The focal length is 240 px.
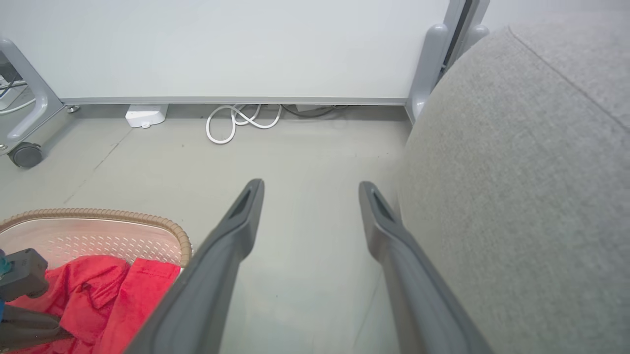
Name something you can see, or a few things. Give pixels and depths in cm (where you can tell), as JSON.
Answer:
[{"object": "seat", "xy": [516, 172], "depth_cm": 13.7}, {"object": "coiled white cable", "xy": [240, 120]}, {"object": "small white box", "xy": [144, 115], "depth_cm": 64.2}, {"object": "caster wheel", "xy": [24, 155]}]

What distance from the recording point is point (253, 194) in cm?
9.3

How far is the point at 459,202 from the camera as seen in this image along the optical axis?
0.18 meters

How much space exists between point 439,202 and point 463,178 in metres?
0.04

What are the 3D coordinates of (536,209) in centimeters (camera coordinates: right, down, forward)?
(11.6, 1.8, 12.0)

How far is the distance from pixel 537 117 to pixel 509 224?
0.07 meters

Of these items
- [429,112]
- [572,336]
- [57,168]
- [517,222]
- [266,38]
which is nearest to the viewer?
[572,336]

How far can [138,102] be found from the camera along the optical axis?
0.62 m

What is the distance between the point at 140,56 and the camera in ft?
1.72

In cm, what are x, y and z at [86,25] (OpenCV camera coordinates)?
(-47.5, -31.4, 47.5)

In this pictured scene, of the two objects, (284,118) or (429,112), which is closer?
(429,112)

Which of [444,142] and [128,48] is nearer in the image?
[444,142]

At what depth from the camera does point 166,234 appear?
0.935 feet

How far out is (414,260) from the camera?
0.07 m

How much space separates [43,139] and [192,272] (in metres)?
0.92

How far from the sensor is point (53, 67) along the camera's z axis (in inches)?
21.69

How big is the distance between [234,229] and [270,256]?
360 millimetres

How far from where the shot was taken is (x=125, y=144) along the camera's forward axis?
607 millimetres
